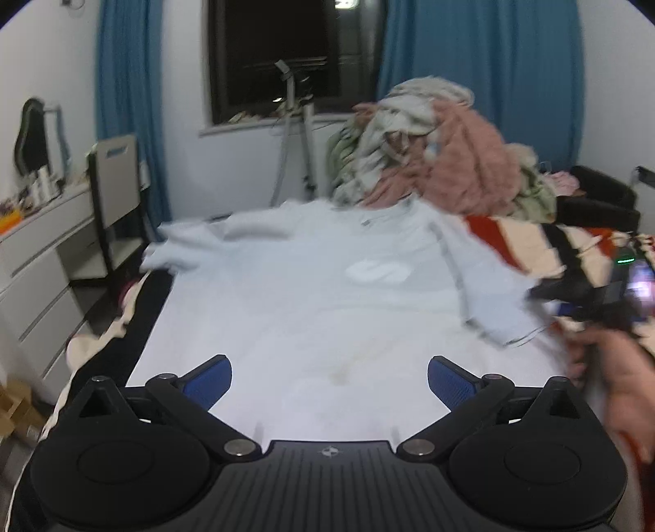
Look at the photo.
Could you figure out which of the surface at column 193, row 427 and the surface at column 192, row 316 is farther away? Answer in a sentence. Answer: The surface at column 192, row 316 sits farther back.
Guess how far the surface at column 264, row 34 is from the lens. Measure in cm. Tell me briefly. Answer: 128.9 centimetres from the camera.
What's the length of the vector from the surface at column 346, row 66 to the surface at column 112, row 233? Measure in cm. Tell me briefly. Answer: About 171.3 centimetres apart.
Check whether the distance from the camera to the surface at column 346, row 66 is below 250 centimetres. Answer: Yes
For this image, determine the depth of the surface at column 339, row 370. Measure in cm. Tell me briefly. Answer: 30.3 centimetres, roughly.
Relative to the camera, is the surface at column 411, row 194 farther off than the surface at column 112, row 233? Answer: No
